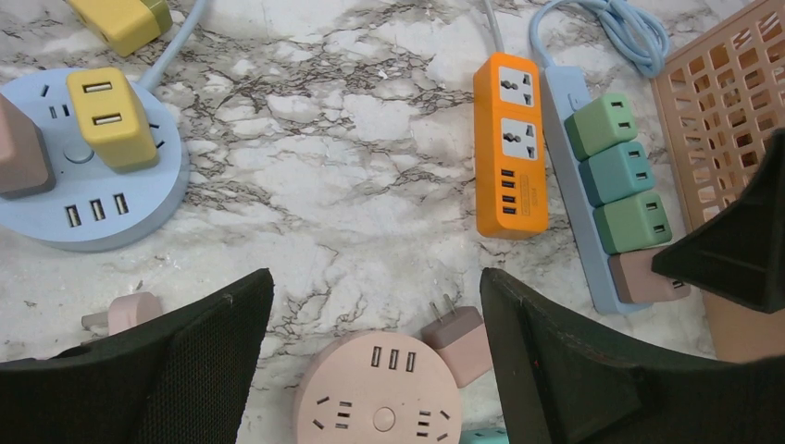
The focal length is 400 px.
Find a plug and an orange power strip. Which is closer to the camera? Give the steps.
Plug: at (107, 104), depth ≈ 20.0 cm
Orange power strip: at (508, 115), depth ≈ 33.5 cm
Comparison: 20.0 < 33.5
Closer to the camera: plug
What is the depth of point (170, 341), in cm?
8.1
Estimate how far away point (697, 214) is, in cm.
40.5
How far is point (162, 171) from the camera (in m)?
0.242
